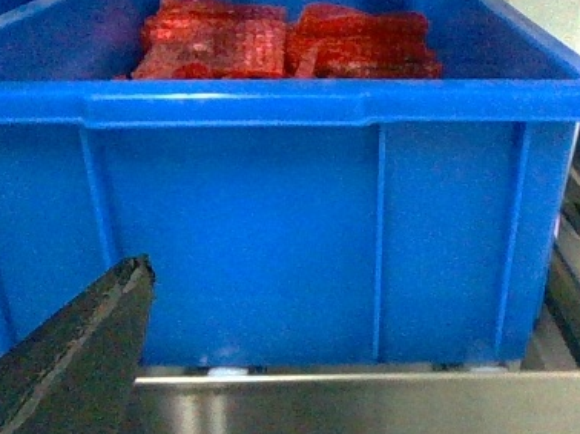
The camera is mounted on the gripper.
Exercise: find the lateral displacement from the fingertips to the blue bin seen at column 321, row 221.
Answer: 0.021 m left to line up with the blue bin seen at column 321, row 221.
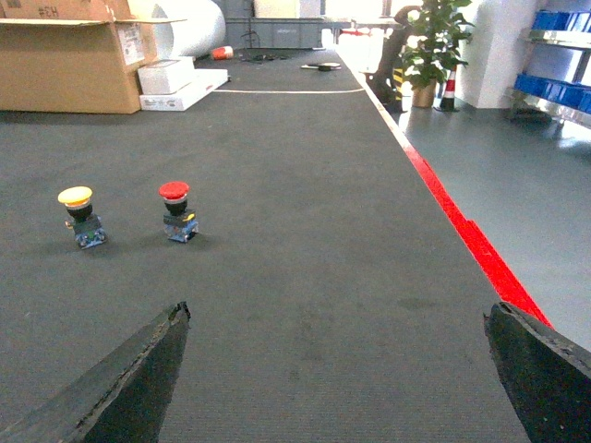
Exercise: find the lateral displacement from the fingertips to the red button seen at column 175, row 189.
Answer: 0.180 m left to line up with the red button seen at column 175, row 189.
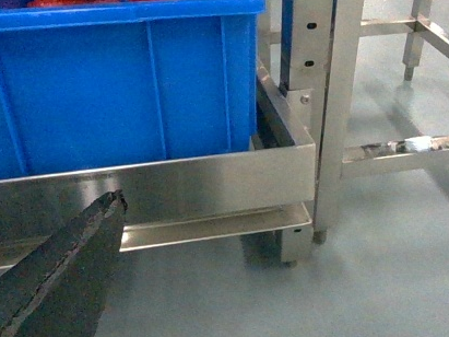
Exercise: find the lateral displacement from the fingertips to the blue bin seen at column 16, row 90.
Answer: 0.229 m left to line up with the blue bin seen at column 16, row 90.
